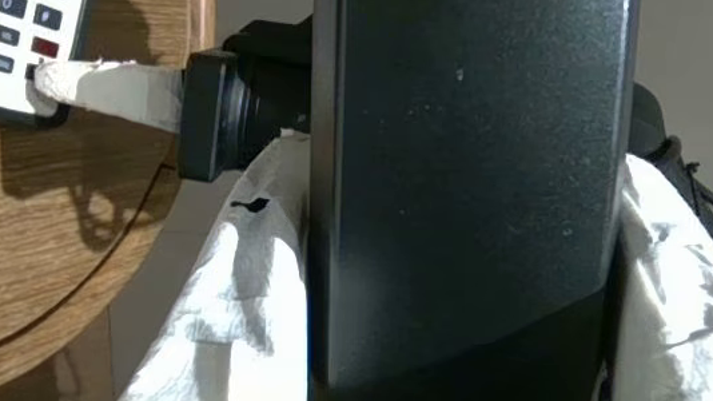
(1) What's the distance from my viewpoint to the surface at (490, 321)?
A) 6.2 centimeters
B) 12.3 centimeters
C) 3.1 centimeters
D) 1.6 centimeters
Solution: B
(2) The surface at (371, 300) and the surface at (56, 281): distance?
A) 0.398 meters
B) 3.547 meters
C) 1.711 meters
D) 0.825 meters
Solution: A
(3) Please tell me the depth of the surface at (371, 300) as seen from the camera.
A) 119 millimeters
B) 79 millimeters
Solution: A
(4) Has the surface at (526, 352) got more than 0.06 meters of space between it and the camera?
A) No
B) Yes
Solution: B
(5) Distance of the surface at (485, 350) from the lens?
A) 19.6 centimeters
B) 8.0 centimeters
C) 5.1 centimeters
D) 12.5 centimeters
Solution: D
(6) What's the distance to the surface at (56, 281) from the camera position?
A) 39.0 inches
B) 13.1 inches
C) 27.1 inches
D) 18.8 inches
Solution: D
